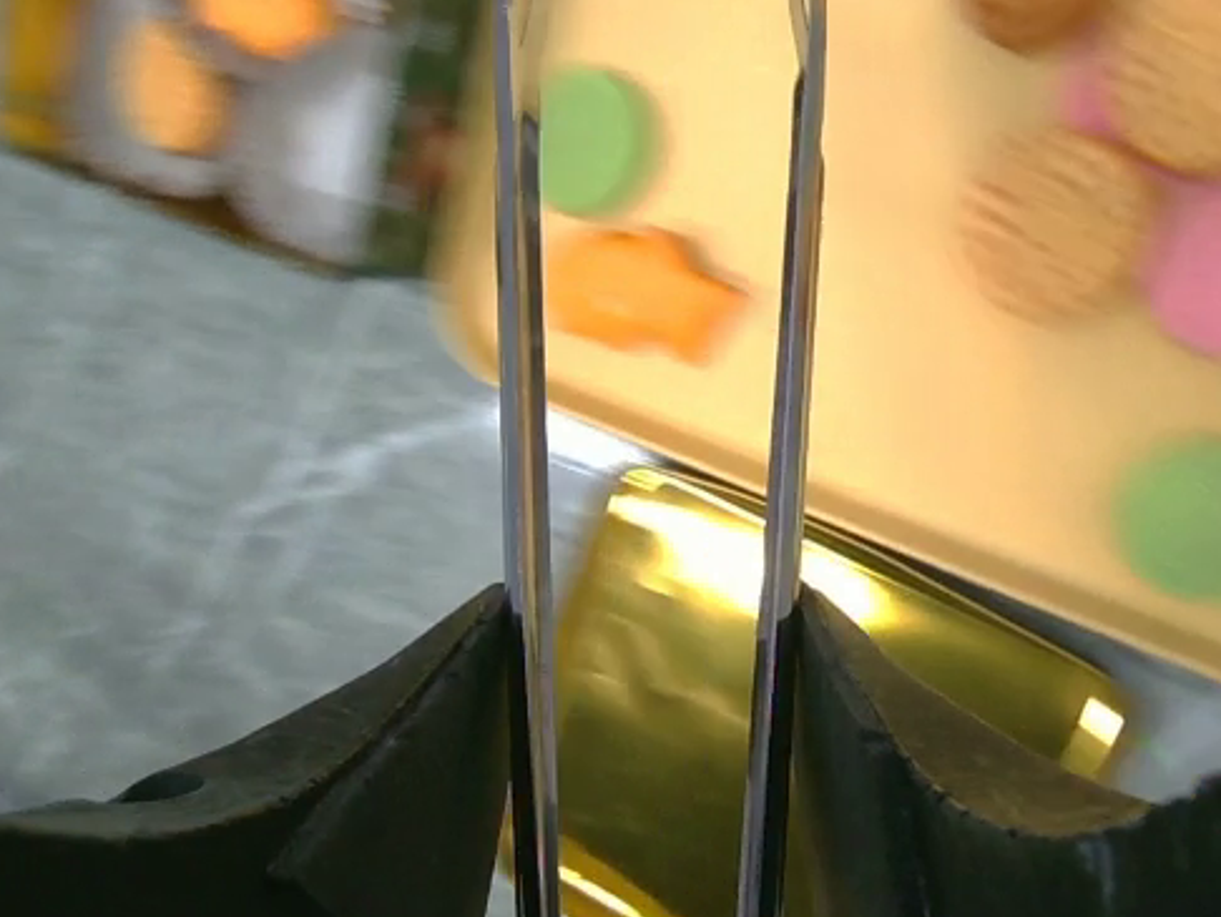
1. open gripper how much for the orange fish cookie seen at 626,290?
0.035 m
2. Say which is more distant from the camera: the orange fish cookie seen at 626,290 or the green cookie seen at 1207,511.
The orange fish cookie
3. Find the depth of the yellow tray seen at 978,435.
0.284 m
4. what length is the orange fish cookie seen at 626,290
0.061 m
